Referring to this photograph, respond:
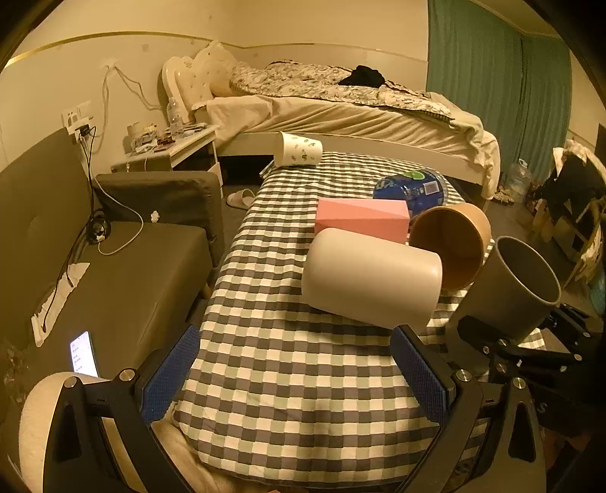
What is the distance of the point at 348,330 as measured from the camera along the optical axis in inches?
7.36

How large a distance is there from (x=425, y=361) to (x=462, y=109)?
3255 millimetres

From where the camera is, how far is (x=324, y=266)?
0.162 metres

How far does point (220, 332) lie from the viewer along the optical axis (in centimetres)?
18.4

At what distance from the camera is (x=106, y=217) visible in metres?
0.623

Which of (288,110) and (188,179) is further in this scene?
(288,110)

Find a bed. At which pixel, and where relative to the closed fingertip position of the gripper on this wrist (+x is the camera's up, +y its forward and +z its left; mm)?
(341, 110), offset (814, 891, -244)

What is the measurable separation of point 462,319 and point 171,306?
55.3 centimetres

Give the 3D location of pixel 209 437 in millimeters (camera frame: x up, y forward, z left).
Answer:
(-124, 120, 59)

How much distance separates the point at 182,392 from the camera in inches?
5.62

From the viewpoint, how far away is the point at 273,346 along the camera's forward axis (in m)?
0.177

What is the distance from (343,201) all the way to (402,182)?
0.093m

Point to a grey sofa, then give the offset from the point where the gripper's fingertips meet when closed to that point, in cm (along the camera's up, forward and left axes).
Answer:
(113, 273), offset (-0.2, 36.4, 49.2)

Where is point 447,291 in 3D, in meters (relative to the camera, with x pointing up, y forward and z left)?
(-0.034, 0.213, -0.167)

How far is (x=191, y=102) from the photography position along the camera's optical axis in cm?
107.9

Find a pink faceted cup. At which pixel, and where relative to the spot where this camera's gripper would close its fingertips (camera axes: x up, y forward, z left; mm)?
[360,218], offset (75, 89, -65)

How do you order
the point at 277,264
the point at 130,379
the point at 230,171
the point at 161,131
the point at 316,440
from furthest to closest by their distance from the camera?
the point at 230,171 → the point at 161,131 → the point at 277,264 → the point at 316,440 → the point at 130,379

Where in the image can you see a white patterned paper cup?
(297,150)

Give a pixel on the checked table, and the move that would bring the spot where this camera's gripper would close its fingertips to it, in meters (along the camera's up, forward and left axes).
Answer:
[287,386], offset (-0.058, 0.023, 0.005)

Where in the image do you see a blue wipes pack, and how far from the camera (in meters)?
(412,189), 0.252 meters

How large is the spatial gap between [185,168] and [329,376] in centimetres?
119.5

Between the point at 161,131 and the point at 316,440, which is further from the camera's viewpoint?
the point at 161,131

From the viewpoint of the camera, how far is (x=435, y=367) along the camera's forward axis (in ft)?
0.222
